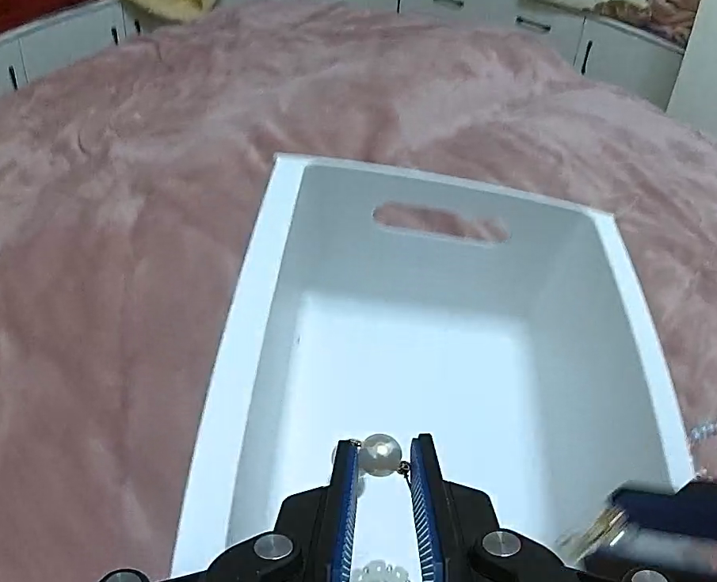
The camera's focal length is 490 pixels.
Of the point at (74, 395) and the point at (667, 453), the camera is closer to the point at (667, 453).
The Euclidean distance from the point at (570, 7) to the point at (401, 572) measures 174 cm.
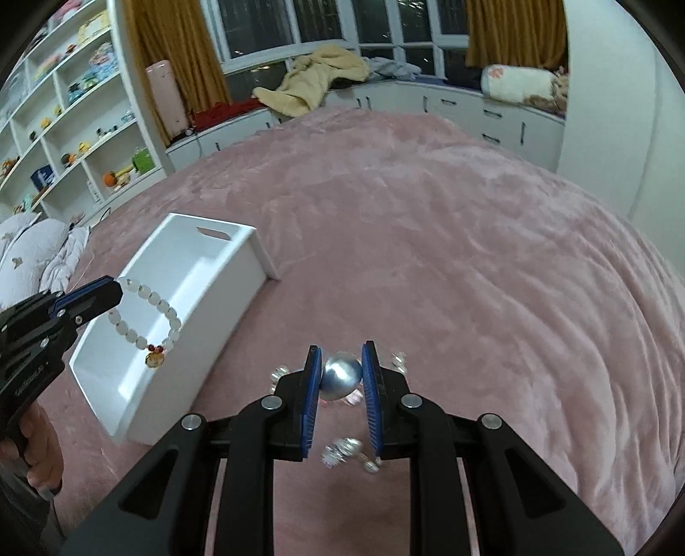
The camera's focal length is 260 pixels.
Of the point at (437, 225) and the point at (131, 221), the camera is closer to the point at (437, 225).
The Euclidean distance from the point at (241, 187) to the point at (499, 172) measures 57 cm.
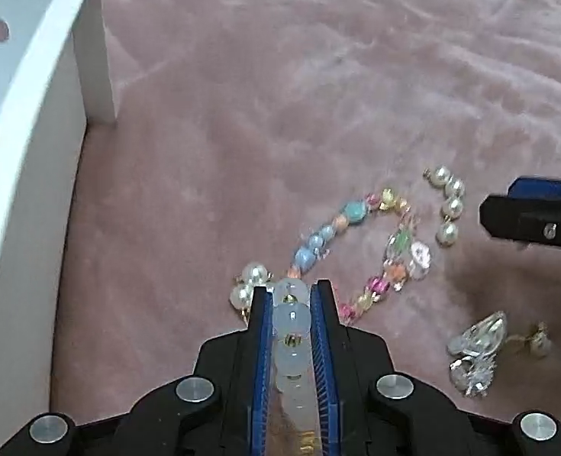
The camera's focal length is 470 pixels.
Of the point at (545, 368) and the point at (204, 219), the camera is closer to the point at (545, 368).
The Euclidean distance from the point at (204, 219) to the point at (208, 370) measures 14 cm.
